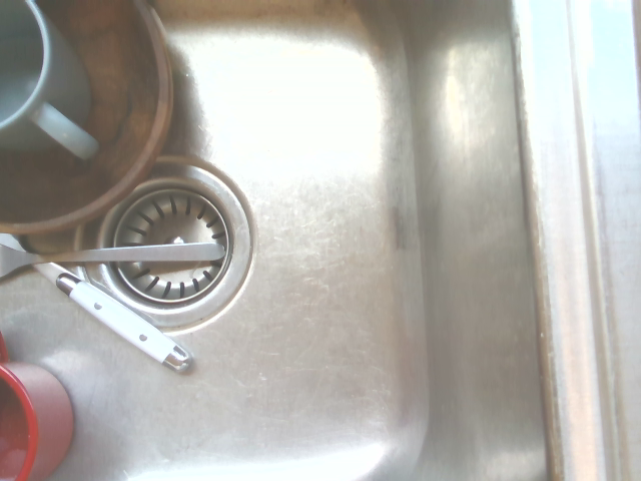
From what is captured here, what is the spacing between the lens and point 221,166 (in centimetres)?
41.2

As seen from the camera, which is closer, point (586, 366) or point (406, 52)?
point (586, 366)

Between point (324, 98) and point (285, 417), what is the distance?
21.5 cm

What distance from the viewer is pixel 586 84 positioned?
23.2 centimetres

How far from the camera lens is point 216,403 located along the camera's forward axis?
0.401 metres

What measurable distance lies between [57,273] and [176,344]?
0.301ft

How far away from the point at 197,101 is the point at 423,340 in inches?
8.64

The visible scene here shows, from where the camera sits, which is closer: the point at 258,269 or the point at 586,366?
the point at 586,366

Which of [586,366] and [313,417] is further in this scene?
[313,417]

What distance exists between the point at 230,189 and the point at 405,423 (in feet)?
0.636

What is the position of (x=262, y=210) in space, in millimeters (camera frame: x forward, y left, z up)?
(410, 40, 16)

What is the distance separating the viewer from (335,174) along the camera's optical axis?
41.2 cm

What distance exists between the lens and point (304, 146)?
1.356 ft

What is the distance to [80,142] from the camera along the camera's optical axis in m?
0.349

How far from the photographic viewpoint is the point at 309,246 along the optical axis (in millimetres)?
409

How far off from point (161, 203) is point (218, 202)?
0.129 feet

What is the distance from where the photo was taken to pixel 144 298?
409 mm

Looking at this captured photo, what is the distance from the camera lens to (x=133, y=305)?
0.403m

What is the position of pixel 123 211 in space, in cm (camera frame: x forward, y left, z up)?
(41.1, 13.3, 1.5)

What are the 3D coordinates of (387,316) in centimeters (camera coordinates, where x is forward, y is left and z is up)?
(40.6, -4.4, -5.4)

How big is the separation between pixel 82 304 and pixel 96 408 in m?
0.069
